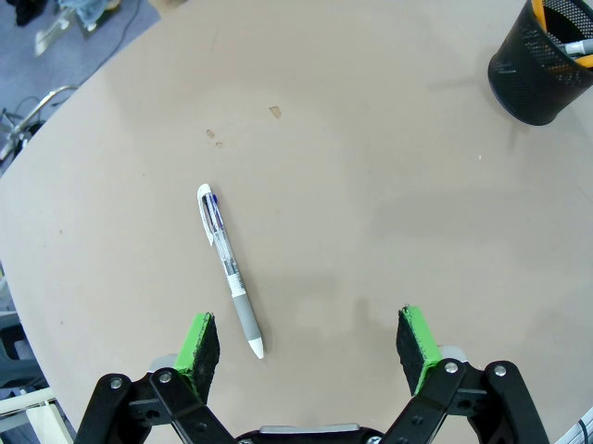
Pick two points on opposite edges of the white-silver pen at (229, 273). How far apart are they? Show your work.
True size ≈ 14.0 cm
Opposite edges: (201, 185), (257, 357)
Size in the image = √((257 − 201)² + (357 − 185)²) = 181 px
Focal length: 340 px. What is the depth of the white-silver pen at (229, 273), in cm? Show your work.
Depth = focal length × true size / size in the image = 340 × 14.0 / 181 = 26.3 cm
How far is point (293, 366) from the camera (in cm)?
23.9
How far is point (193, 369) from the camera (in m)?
0.11
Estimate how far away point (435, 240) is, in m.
0.23
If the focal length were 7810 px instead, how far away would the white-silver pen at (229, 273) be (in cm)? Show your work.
Depth = focal length × true size / size in the image = 7810 × 14.0 / 181 = 604.1 cm
